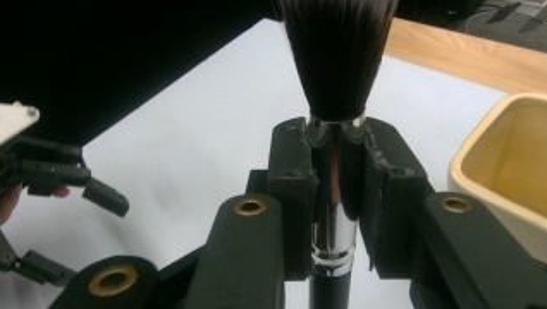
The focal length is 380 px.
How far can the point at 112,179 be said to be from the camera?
0.464 metres

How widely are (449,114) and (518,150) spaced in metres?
0.137

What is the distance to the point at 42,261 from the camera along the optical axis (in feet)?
0.916

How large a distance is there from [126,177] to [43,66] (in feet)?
1.337

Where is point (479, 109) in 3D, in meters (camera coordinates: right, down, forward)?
(0.203, -0.045, 0.353)

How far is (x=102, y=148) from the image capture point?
1.692 feet

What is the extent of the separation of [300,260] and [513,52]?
0.449 metres

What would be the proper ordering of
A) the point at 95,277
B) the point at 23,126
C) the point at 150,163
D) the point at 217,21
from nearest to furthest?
the point at 95,277 → the point at 23,126 → the point at 150,163 → the point at 217,21

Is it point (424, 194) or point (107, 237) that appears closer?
point (424, 194)

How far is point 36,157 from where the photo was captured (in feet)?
1.056

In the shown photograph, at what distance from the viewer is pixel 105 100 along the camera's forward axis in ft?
2.656

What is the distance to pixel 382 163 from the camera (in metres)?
0.082

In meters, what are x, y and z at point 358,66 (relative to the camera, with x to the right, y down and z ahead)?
(0.019, -0.020, 0.082)

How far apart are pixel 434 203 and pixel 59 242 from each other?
44.5 centimetres

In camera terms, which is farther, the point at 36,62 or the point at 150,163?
the point at 36,62

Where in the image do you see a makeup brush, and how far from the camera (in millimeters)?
[336, 33], 78 millimeters

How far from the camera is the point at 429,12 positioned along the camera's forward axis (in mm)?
1571

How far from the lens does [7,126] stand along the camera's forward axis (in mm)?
262
